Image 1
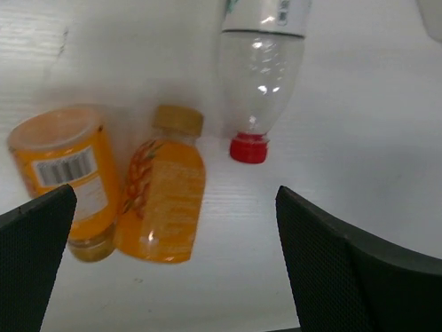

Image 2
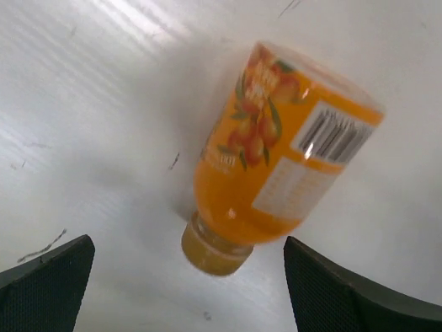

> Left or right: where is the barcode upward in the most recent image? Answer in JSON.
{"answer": "right"}
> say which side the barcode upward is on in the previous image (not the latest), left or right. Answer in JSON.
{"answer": "left"}
